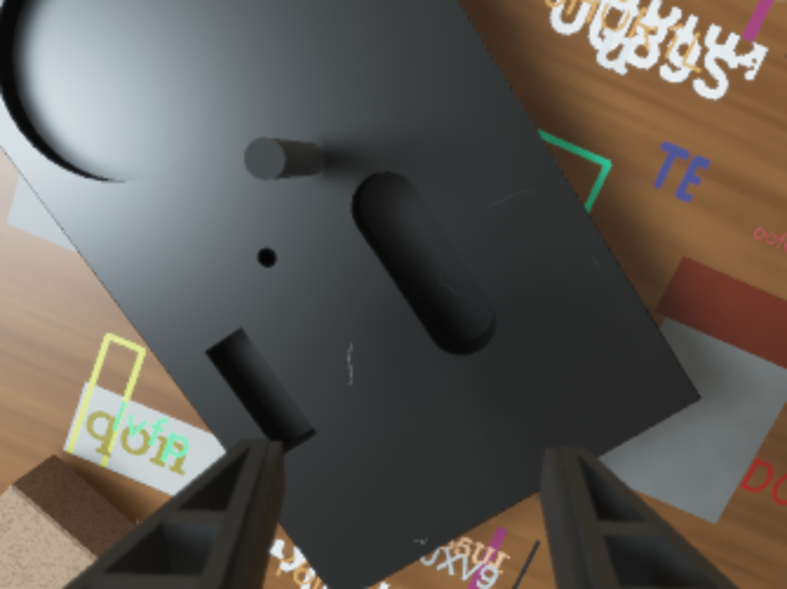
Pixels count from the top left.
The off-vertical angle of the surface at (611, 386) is 90°.
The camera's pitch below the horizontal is 79°.
